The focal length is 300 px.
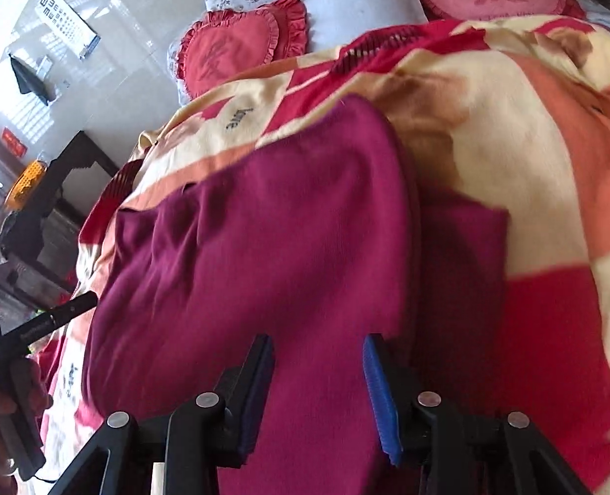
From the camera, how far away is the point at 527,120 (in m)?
0.163

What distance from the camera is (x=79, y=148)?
1347 millimetres

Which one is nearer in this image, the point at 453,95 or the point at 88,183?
the point at 453,95

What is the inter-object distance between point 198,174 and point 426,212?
260 millimetres

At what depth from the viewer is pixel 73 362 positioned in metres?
0.327

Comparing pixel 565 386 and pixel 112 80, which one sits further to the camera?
pixel 112 80

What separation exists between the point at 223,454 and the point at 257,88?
1.535 feet

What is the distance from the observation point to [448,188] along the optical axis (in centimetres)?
16.2

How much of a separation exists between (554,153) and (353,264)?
16.3cm

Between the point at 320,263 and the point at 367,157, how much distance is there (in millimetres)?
65

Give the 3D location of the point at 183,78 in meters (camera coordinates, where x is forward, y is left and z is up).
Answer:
(0.798, 0.389, 0.538)

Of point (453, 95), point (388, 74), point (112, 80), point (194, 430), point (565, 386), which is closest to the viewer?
point (194, 430)

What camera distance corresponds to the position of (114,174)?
5.258 feet

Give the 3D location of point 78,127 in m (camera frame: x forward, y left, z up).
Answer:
(1.342, 1.361, 0.737)

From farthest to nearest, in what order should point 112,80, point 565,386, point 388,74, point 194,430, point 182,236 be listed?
point 112,80 → point 182,236 → point 388,74 → point 565,386 → point 194,430

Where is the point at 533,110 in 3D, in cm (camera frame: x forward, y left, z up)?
(16.2, -16.8, 10.6)

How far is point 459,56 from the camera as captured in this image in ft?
0.739

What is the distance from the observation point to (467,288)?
5.12 inches

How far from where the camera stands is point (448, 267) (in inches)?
5.30

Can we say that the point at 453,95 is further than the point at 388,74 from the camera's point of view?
No

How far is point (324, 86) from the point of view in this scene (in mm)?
310

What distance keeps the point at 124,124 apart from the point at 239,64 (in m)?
1.147

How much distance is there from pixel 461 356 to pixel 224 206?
0.661 feet
